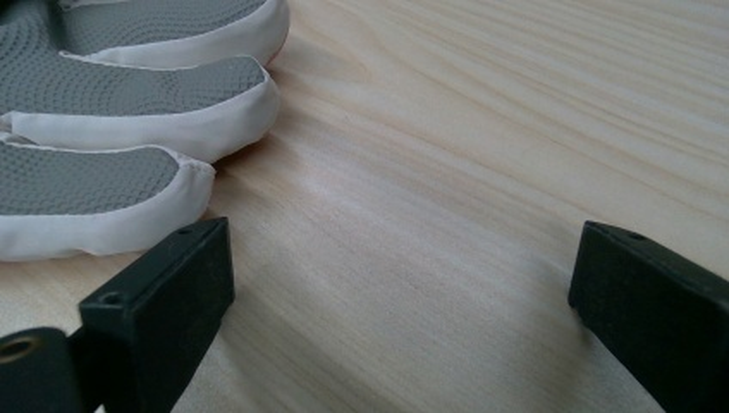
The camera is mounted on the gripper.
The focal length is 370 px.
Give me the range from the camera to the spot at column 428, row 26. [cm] 14.7 cm
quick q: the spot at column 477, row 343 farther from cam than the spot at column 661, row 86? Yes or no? no
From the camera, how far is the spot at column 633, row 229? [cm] 10.7 cm
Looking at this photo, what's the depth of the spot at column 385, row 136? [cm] 12.2 cm
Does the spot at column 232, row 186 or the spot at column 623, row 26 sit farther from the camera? the spot at column 623, row 26
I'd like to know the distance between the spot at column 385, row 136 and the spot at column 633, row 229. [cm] 7.8 cm
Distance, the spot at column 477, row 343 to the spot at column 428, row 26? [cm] 11.8 cm
